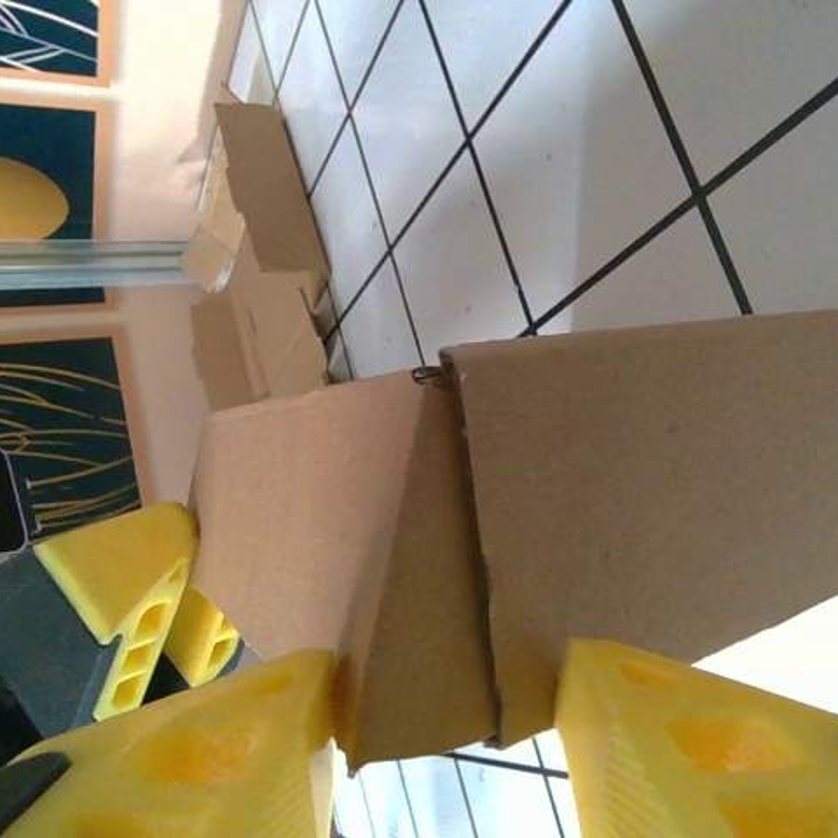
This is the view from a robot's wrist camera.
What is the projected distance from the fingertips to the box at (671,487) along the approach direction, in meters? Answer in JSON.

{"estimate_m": 0.018}

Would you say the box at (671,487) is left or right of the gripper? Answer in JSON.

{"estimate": "right"}

